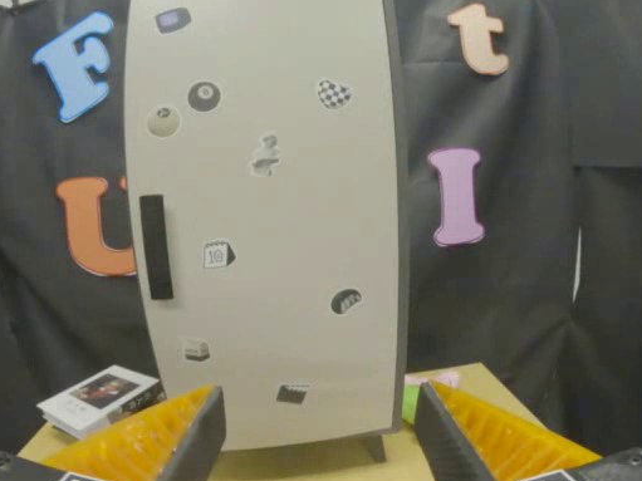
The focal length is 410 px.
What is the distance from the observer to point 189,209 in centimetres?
52.6

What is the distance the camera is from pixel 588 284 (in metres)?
1.093

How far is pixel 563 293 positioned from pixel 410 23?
109.7cm

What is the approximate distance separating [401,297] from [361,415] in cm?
24.7

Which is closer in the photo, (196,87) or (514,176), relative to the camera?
(196,87)

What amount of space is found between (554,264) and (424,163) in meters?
0.570

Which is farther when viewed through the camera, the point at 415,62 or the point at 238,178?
the point at 415,62

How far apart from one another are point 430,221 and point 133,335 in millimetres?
904

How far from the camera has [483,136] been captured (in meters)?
1.091

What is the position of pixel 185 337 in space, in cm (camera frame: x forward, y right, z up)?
(55.8, -19.9, -16.5)

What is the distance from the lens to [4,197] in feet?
2.891

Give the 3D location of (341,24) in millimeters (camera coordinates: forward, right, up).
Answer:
(506, 31, 357)

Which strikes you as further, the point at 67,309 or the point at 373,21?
the point at 67,309

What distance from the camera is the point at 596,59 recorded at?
2.932 feet

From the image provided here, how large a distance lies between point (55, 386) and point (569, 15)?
2.135m

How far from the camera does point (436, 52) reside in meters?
1.051

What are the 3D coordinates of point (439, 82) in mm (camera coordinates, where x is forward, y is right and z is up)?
(1062, 348, 527)

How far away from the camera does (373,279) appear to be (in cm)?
57.9

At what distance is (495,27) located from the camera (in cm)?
102.8

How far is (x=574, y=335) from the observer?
1.146 meters

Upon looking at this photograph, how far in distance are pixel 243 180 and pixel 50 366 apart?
977mm
